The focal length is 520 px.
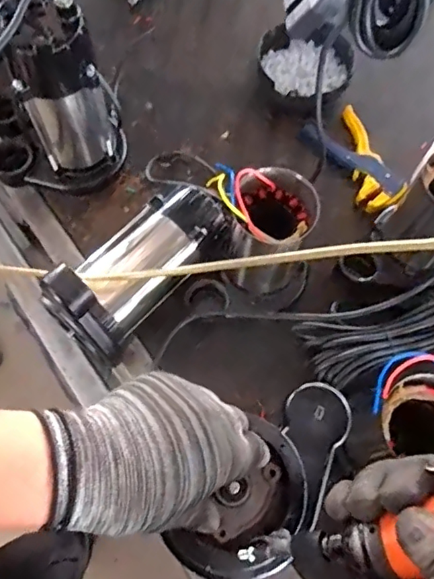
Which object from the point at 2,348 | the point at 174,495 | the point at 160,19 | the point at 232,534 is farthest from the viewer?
the point at 2,348

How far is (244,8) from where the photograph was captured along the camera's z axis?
2.754 ft

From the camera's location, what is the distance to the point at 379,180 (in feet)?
2.42

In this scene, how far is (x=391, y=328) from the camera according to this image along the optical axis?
2.096ft

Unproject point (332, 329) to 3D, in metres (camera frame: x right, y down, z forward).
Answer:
(0.141, 0.049, 0.643)

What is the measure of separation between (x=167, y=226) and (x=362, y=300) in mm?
265

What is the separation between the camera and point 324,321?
64.9cm

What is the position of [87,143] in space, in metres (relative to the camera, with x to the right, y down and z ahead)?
(-0.160, -0.180, 0.647)

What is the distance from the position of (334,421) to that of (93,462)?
0.20 meters

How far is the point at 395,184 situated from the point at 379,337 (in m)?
0.24

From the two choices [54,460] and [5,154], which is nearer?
[54,460]

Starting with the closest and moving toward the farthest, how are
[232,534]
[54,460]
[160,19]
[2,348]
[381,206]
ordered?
[54,460]
[232,534]
[381,206]
[160,19]
[2,348]

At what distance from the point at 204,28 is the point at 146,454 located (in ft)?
2.49

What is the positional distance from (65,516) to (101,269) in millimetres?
361

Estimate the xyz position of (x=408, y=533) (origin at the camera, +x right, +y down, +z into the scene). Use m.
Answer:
(0.094, 0.119, 0.257)

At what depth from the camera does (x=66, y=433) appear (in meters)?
0.30

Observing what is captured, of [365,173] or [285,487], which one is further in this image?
[365,173]

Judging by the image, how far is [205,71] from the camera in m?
0.83

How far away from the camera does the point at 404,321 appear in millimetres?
644

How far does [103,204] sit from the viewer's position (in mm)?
736

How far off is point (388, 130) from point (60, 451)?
69.7cm

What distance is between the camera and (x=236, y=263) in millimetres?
499

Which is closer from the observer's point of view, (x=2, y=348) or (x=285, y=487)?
(x=285, y=487)
